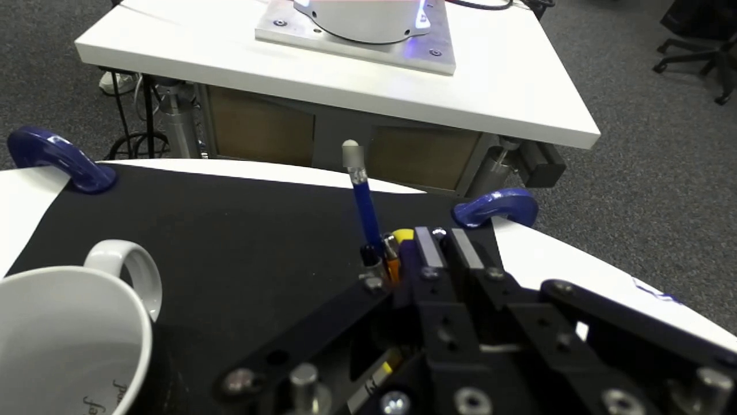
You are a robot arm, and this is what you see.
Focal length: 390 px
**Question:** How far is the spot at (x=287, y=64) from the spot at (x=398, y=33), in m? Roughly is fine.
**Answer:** It's about 0.15 m.

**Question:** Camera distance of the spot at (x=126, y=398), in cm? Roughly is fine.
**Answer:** Close to 14 cm.

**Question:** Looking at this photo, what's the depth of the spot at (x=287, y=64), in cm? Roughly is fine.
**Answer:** About 46 cm from the camera.

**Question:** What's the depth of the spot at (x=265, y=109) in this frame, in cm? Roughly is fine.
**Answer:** It's 68 cm away.

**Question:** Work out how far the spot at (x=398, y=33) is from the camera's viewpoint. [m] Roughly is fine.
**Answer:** Around 0.50 m.

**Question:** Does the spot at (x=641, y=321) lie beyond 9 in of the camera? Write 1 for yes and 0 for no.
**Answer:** 0

